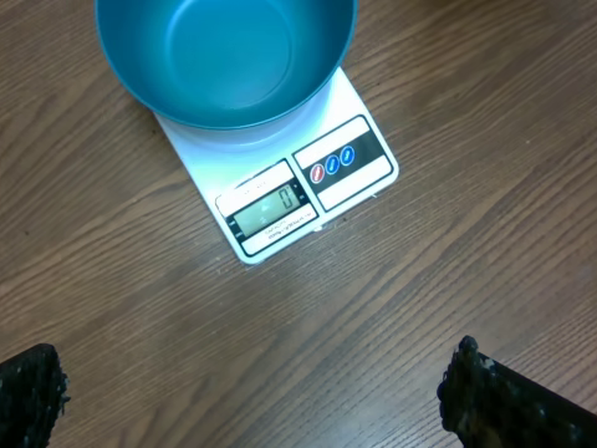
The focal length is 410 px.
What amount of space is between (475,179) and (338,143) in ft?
0.414

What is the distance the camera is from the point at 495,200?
1.193 feet

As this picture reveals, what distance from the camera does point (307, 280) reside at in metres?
0.345

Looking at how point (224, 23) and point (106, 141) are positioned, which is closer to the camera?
point (224, 23)

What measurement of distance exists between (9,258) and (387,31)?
1.268 feet

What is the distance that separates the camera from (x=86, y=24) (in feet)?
1.136

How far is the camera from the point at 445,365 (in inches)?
13.72

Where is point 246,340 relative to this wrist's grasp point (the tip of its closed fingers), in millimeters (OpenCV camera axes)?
(-34, 64, 242)

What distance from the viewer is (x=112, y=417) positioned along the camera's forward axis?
322 millimetres

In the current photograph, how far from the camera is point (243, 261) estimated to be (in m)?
0.342

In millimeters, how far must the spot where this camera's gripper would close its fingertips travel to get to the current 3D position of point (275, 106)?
248

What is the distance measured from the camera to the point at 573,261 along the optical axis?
1.198 ft

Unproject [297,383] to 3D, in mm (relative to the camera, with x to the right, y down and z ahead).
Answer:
(-1, 133, 337)

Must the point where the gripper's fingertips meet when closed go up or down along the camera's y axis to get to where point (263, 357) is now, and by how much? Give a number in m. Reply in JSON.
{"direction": "down", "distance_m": 0.078}

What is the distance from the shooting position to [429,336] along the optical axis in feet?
1.148

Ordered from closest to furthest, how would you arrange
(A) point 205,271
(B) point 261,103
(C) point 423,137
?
1. (B) point 261,103
2. (A) point 205,271
3. (C) point 423,137

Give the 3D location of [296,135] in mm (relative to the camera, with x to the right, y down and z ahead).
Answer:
(-2, -72, 331)

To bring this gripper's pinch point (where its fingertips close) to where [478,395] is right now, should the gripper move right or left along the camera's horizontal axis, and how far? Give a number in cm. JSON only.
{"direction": "right", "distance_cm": 4.8}

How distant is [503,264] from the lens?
1.181 feet

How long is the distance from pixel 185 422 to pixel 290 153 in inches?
9.39

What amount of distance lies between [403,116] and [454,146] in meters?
0.051

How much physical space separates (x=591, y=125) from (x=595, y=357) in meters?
0.200

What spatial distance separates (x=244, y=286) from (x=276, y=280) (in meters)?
0.028

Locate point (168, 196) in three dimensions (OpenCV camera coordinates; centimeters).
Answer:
(-11.2, -2.4, 34.0)

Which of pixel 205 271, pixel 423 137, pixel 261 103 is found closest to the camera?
pixel 261 103

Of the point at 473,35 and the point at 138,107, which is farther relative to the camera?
the point at 473,35

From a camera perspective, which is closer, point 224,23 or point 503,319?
point 224,23
